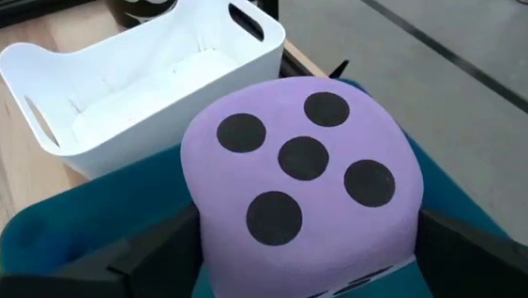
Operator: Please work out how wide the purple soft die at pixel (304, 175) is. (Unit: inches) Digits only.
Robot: 2.8
